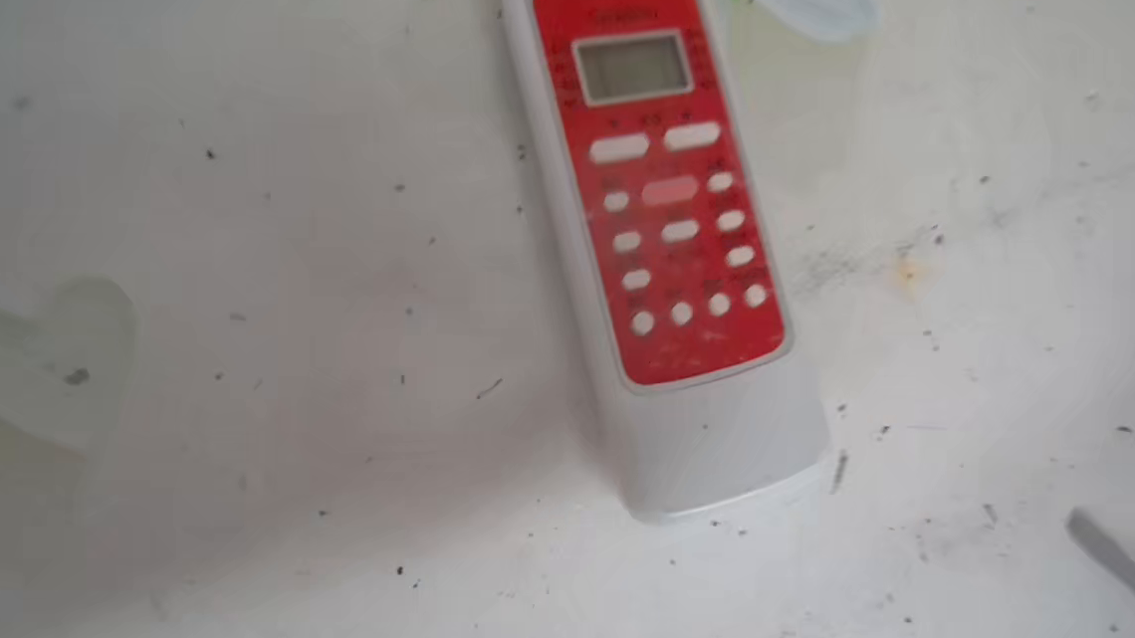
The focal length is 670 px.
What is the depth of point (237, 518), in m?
0.144
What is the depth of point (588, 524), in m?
0.164
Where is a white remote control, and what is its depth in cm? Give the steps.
Position in the image: (702, 376)
Edges: (559, 249), (756, 200)
Span in pixels = sqrt((756 - 559)^2 + (249 - 200)^2) = 203 px
True span: about 5.1 cm
Depth = focal length * true span / span in pixels = 670 * 5.1 / 203 = 16.8 cm
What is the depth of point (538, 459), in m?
0.163
